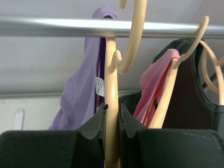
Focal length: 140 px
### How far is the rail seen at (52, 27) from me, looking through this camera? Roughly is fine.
14 cm

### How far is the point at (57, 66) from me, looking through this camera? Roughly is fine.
56 cm

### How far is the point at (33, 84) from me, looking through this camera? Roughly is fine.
63 cm

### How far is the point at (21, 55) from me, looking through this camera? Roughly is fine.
50 cm

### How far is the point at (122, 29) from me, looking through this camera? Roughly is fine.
16 cm

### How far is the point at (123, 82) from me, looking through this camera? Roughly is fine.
73 cm

